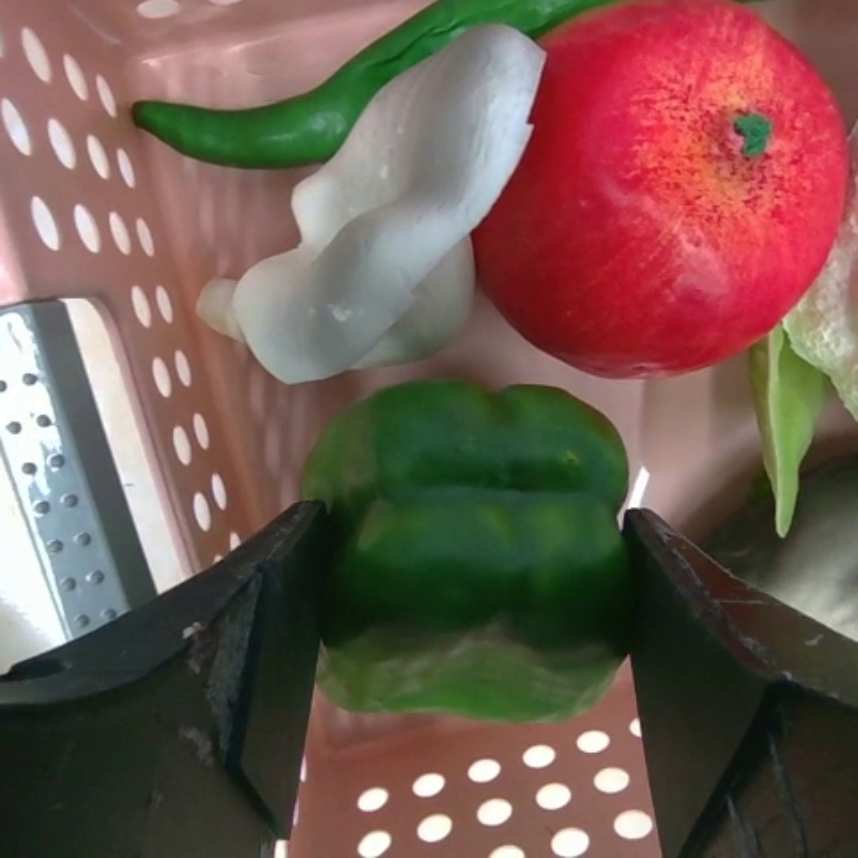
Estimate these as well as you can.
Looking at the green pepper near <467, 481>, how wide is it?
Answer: Approximately 46 mm
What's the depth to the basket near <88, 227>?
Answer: Approximately 139 mm
